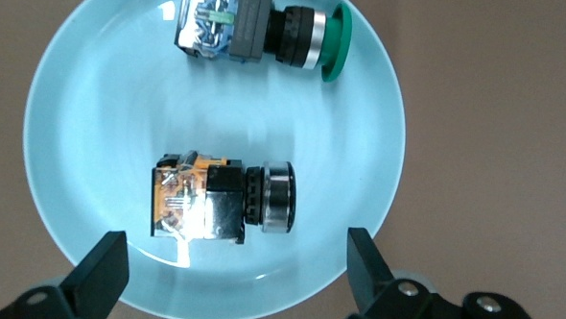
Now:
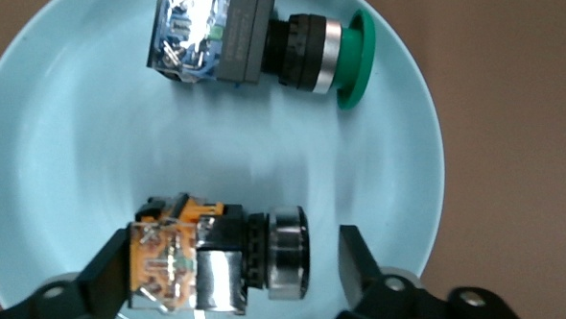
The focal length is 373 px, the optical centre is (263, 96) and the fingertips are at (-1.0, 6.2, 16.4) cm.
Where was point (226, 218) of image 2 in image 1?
[230, 167]
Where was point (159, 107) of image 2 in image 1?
[178, 78]
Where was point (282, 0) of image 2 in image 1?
out of view
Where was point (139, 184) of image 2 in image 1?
[158, 141]
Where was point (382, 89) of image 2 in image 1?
[357, 69]
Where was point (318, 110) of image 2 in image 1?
[305, 84]
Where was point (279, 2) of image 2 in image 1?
out of view
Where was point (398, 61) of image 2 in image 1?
[370, 46]
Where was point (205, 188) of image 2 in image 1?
[211, 147]
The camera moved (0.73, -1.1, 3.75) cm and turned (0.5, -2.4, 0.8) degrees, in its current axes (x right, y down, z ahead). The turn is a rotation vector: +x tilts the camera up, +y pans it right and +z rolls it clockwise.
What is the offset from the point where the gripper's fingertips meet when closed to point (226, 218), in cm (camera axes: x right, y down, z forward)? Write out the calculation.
In image 1: (230, 167)
Lens distortion: small
With the camera's turn undone = (230, 167) rotated by (-0.5, 2.4, -0.8) degrees = (247, 171)
Shift in y = 171 - 218 = -47 px
Pixels from centre = 171 - 96 = 75 px
Depth = (focal length * move down - pixels from centre * move ahead) / shift = (373 * (-1.1) - 75 * 3.75) / (-47) = (-410.3 - 281.25) / (-47) = -691.55 / (-47) = 14.7 cm
Right of the camera = (x - centre x) * depth / focal length = (226 - 263) * 14.7 / 373 = -1.5 cm
Down from the camera = (y - centre y) * depth / focal length = (218 - 96) * 14.7 / 373 = 4.8 cm
From the fingertips = (right, down, depth) - fingertips = (-1.5, 4.8, 14.7) - (-1.0, 6.2, 16.4) = (-0.5, -1.4, -1.7) cm
Is that point where the fingertips would close? maybe
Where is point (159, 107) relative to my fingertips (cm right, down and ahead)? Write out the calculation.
In image 1: (178, 78)
Lens distortion: small
With the camera's turn undone = (178, 78) rotated by (-0.5, 2.4, -0.8) degrees = (194, 82)
Shift in x = 194 - 159 = 35 px
Pixels from centre = 194 - 263 = -69 px
Depth = (focal length * move right - pixels from centre * move ahead) / shift = (373 * 0.73 - (-69) * 3.75) / 35 = (272.29 - (-258.75)) / 35 = 531.04 / 35 = 15.2 cm
Right of the camera = (x - centre x) * depth / focal length = (159 - 263) * 15.2 / 373 = -4.2 cm
Down from the camera = (y - centre y) * depth / focal length = (107 - 96) * 15.2 / 373 = 0.4 cm
From the fingertips = (right, down, depth) - fingertips = (-4.2, 0.4, 15.2) - (-1.0, 6.2, 16.4) = (-3.2, -5.8, -1.2) cm
Is that point where the fingertips would close? no
